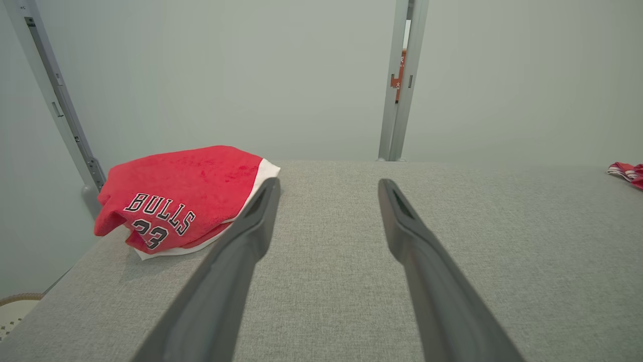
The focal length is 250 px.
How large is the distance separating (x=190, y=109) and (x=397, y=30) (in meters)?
0.636

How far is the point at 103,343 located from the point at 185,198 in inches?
5.47

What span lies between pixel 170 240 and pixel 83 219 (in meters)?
0.593

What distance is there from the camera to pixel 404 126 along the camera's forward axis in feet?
2.501

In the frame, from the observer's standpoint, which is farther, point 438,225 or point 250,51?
point 250,51

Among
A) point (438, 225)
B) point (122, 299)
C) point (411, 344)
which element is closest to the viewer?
point (411, 344)

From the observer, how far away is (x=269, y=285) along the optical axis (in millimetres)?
237

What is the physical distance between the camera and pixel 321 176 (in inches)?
16.82

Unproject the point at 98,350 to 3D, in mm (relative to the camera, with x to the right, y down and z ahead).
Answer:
(-184, 146, 187)

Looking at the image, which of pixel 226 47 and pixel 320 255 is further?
pixel 226 47

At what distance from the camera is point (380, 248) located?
0.275 meters

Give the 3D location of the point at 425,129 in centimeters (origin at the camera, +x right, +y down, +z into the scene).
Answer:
(32.5, -13.6, 76.6)

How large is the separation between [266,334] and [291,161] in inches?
13.06

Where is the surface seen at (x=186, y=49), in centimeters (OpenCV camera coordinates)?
(-37.3, -34.1, 66.1)

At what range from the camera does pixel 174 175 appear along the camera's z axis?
0.978 ft

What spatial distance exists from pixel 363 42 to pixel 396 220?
0.684 meters

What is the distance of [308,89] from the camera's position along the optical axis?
710mm

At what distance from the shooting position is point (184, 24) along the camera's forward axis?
0.633 metres

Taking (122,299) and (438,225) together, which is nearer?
(122,299)

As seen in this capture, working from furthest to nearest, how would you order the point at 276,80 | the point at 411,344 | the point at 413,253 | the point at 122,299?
the point at 276,80, the point at 122,299, the point at 411,344, the point at 413,253

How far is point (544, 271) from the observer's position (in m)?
0.246

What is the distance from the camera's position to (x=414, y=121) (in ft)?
2.474

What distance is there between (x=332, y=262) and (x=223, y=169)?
0.648 feet
